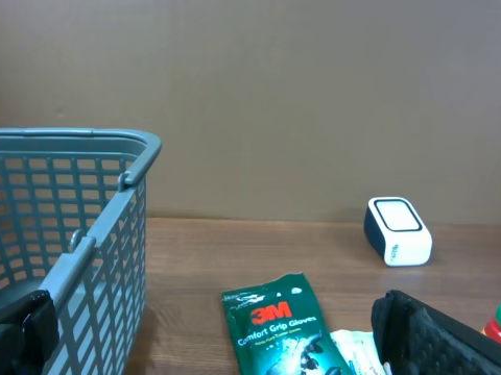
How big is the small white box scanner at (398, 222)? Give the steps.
Physical size ≈ 14.0 cm
Edge pixels: (398, 197), (398, 266)
Size in pixels = 266 - 197 = 69 px
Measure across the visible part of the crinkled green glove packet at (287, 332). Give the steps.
Physical size ≈ 12.7 cm
Edge pixels: (233, 348), (324, 323)
Size in pixels = √((324 - 233)² + (348 - 323)²) = 94 px
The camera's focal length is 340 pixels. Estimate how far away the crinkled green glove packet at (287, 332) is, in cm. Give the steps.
Distance from the camera = focal length × physical size / size in pixels = 340 × 12.7 / 94 = 45.9 cm
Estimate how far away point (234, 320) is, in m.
0.501
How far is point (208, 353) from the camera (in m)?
0.464
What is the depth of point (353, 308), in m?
0.535
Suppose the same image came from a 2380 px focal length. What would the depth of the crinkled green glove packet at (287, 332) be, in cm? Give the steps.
Distance from the camera = focal length × physical size / size in pixels = 2380 × 12.7 / 94 = 321.6 cm
